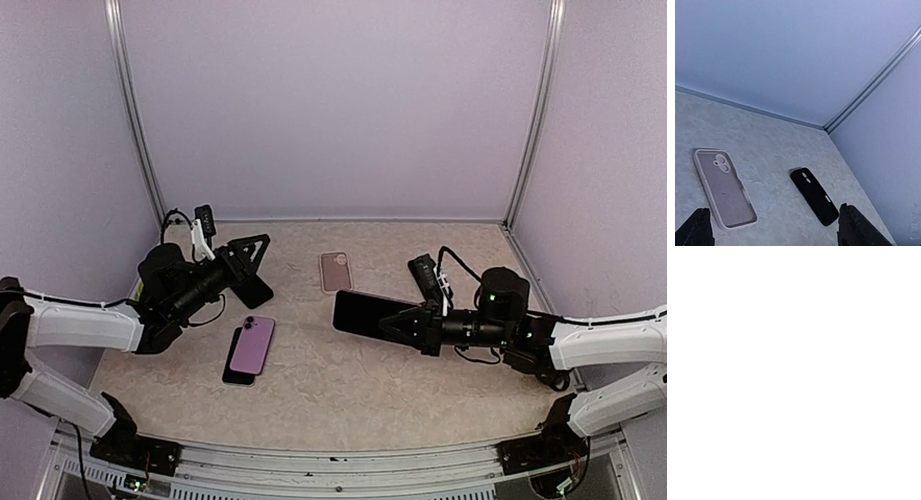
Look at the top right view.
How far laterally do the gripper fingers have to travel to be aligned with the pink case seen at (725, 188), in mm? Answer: Just about 79 mm left.
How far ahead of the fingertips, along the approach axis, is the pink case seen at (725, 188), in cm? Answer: Roughly 21.6 cm.
